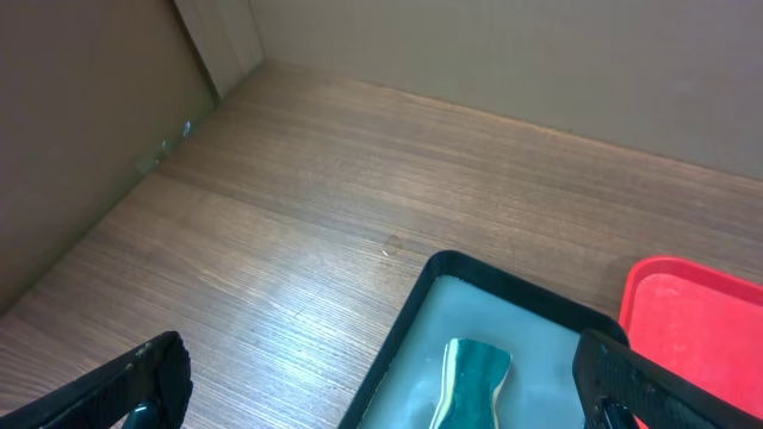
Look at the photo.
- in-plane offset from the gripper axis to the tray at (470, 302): right: 0.090 m, down: 0.182 m
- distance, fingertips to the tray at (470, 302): 0.319 m
